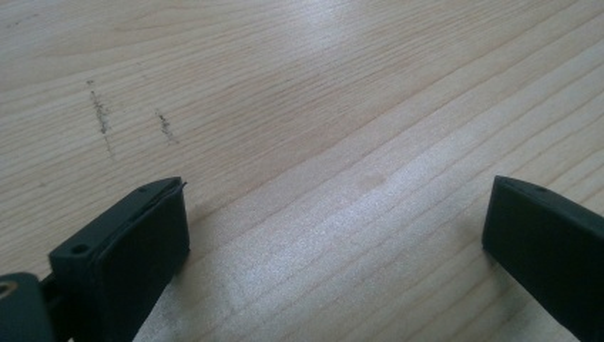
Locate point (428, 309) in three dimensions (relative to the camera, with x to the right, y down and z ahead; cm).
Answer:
(3.6, 4.0, 8.8)

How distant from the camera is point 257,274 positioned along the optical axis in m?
0.093

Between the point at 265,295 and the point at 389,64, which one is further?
the point at 389,64

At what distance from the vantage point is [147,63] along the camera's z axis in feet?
0.430

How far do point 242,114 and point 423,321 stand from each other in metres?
0.092

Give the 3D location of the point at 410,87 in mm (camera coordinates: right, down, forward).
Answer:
(44, -34, 124)

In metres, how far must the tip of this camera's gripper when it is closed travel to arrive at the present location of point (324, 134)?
0.021

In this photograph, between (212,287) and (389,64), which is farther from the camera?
(389,64)

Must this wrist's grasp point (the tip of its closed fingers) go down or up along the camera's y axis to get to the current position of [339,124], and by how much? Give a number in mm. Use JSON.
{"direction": "up", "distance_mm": 25}

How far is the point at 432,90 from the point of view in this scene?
0.124 m

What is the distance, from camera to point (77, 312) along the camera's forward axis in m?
0.055

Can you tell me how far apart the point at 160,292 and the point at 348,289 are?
0.167 ft

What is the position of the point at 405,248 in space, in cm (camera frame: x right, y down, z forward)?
(3.2, 2.4, 9.6)

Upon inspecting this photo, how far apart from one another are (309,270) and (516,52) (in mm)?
128

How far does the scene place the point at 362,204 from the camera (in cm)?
10.3

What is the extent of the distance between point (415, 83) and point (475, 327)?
0.291 feet

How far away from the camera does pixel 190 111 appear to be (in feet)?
0.393

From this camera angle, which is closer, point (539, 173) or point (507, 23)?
point (539, 173)

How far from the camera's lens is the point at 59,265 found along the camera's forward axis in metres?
0.053

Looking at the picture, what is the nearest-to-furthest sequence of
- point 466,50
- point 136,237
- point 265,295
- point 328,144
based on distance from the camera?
point 136,237, point 265,295, point 328,144, point 466,50

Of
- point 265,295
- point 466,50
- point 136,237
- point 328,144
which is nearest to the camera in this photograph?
point 136,237

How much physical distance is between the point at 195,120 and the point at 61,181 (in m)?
0.050

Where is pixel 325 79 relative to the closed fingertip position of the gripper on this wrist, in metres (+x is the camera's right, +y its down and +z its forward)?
(0.000, -0.045, 0.013)

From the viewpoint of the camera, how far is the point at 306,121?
11.7cm

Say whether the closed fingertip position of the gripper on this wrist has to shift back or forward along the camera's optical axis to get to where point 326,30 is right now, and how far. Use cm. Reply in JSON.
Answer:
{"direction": "forward", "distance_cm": 2.6}

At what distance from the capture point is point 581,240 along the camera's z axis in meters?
0.060

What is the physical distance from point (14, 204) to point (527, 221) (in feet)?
0.503
